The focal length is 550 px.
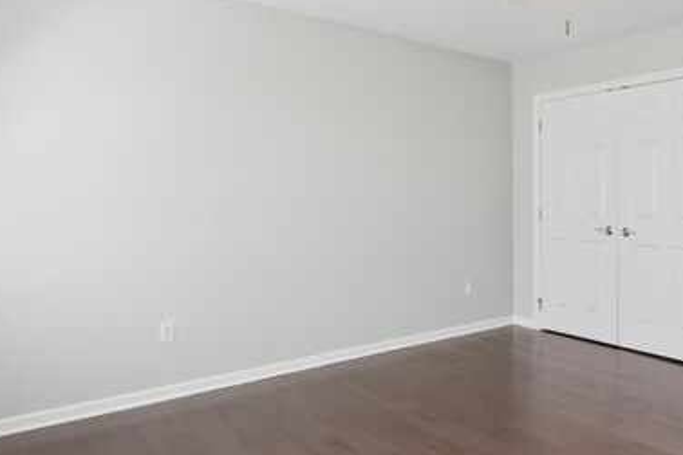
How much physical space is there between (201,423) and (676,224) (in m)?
3.42

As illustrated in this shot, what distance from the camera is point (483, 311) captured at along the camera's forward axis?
497 cm

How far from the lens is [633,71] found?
3.95m

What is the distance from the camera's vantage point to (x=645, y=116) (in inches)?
154

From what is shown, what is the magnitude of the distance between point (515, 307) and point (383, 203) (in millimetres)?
1826

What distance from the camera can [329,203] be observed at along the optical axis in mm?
4117

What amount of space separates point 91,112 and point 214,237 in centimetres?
99

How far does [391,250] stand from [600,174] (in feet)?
6.09

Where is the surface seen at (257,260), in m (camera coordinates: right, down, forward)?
(-0.53, 0.21, 3.85)

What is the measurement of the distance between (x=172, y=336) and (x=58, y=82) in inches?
62.2

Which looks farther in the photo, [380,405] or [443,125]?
[443,125]

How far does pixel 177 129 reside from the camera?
3.56 metres

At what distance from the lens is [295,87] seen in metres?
3.93

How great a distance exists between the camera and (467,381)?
363 centimetres

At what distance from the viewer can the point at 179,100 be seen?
11.6 ft

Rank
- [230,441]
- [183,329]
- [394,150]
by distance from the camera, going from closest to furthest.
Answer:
[230,441] < [183,329] < [394,150]

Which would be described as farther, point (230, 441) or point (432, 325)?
point (432, 325)

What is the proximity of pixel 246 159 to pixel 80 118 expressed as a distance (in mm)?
952

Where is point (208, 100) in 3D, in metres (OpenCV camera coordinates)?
(-0.81, -0.81, 3.63)

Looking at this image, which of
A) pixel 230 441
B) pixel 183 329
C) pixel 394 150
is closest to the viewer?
pixel 230 441

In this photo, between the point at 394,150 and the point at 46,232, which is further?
the point at 394,150

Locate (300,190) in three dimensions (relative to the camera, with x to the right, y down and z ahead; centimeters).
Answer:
(-26, -27, 399)

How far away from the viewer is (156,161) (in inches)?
138
